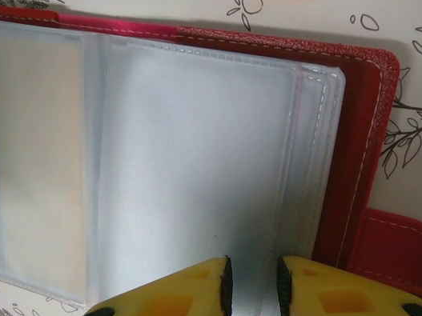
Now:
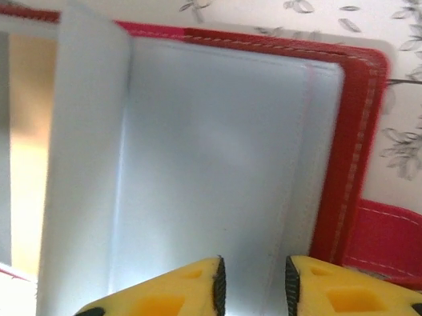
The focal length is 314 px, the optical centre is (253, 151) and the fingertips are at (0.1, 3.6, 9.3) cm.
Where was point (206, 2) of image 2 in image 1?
[256, 8]
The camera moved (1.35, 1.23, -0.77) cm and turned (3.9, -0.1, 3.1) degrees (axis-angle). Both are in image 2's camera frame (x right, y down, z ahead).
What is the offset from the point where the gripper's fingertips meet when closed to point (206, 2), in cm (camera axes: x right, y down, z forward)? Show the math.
In image 1: (256, 8)
Lens distortion: small
Without the rotation = (256, 8) rotated by (-3.9, 0.1, -3.1) degrees = (250, 33)
Disparity in x = 250 - 206 = 44 px
Pixels from centre = 250 - 253 = -3 px
Depth = (focal length · move right - pixels from centre · move ahead) / disparity = (314 · 1.35 - (-3) · (-0.77)) / 44 = (423.9 - 2.31) / 44 = 421.59 / 44 = 9.6 cm
Right of the camera = (x - centre x) · depth / focal length = (206 - 253) · 9.6 / 314 = -1.4 cm
Down from the camera = (y - centre y) · depth / focal length = (2 - 151) · 9.6 / 314 = -4.6 cm
From the fingertips = (right, down, depth) - fingertips = (-1.4, -4.6, 9.6) - (0.1, 3.6, 9.3) = (-1.5, -8.2, 0.3) cm
Would closing now pinch that exact spot? no
